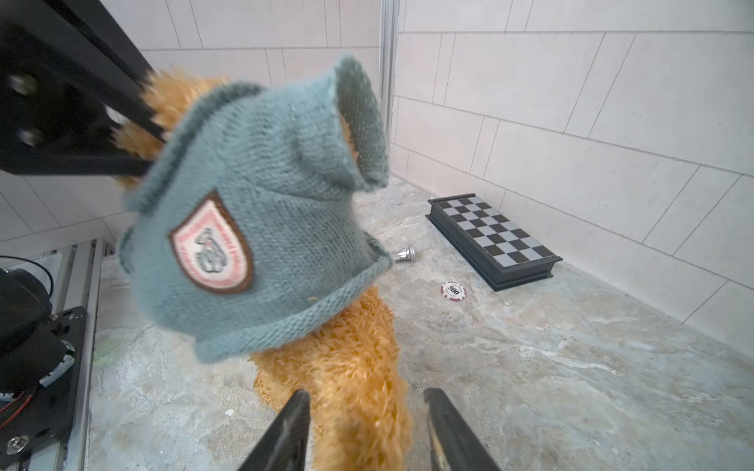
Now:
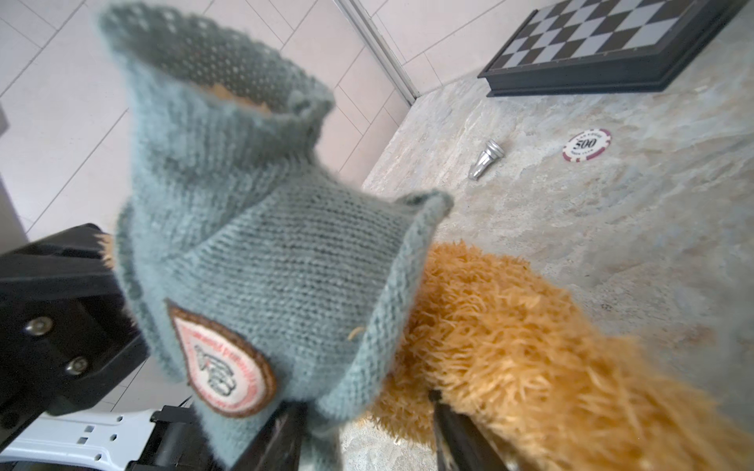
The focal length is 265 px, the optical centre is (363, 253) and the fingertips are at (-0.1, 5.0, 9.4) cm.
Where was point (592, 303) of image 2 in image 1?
[409, 380]
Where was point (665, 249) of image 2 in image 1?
[454, 371]
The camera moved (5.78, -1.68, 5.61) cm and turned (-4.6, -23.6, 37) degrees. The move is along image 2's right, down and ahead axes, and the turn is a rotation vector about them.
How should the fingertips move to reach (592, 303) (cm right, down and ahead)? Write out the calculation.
Match in image 1: (409, 380)
Lens distortion: small, but non-square pixels can throw off triangulation
Estimated depth: about 21.4 cm
Right of the camera: about 18.5 cm
Down from the camera: about 3.7 cm
From the fingertips = (right, down, depth) - fingertips = (18.5, 3.7, 21.4) - (-0.1, 5.0, 9.4) = (18.6, -1.3, 12.0) cm
Between the fingers? no
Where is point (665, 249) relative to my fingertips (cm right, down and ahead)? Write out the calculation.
Match in image 1: (454, 371)
Lens distortion: small, but non-square pixels can throw off triangulation
Estimated depth: about 20.0 cm
Right of the camera = (x - centre x) * depth / focal length = (665 - 363) * 20.0 / 265 = 22.8 cm
Down from the camera = (y - centre y) * depth / focal length = (249 - 253) * 20.0 / 265 = -0.3 cm
From the fingertips = (right, down, depth) - fingertips = (22.8, -0.3, 20.0) - (-0.1, 5.0, 9.4) = (22.9, -5.3, 10.6) cm
Between the fingers? no
